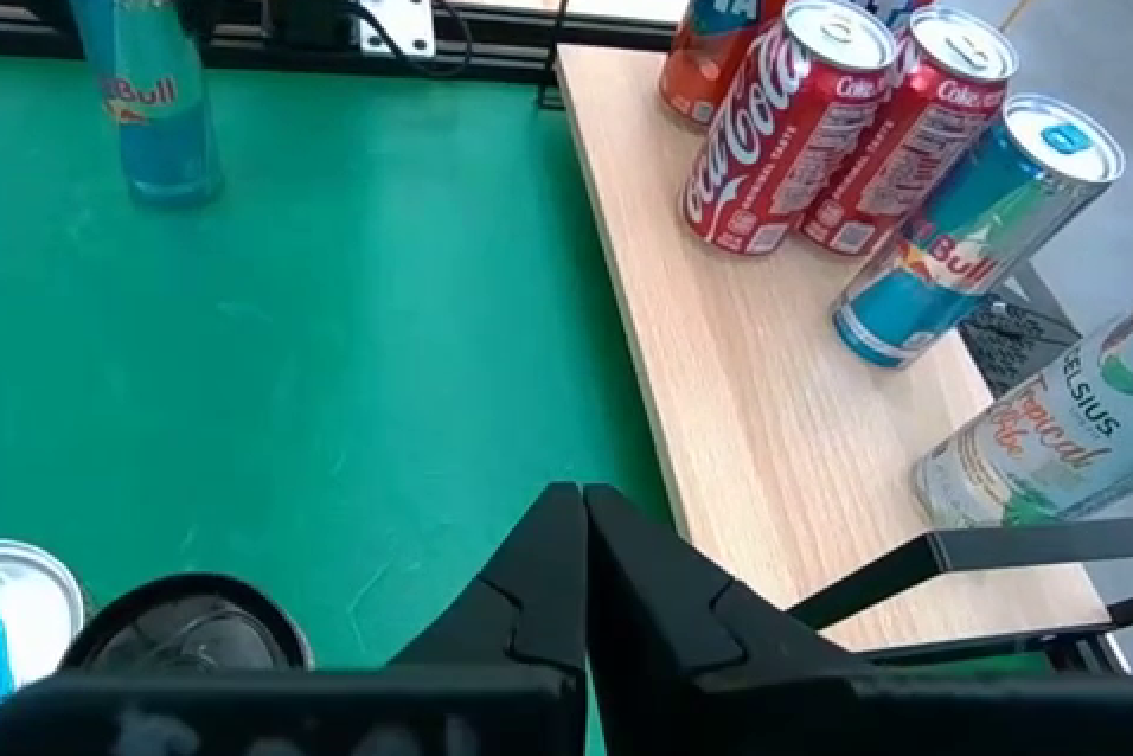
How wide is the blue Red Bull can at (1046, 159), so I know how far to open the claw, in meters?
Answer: 0.048 meters.
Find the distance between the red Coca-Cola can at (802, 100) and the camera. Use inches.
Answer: 13.6 inches.
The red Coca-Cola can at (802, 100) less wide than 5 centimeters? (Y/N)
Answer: N.
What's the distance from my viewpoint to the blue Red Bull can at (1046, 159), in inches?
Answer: 12.1 inches.
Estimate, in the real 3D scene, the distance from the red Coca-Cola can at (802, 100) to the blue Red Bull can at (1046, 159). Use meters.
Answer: 0.100 meters.
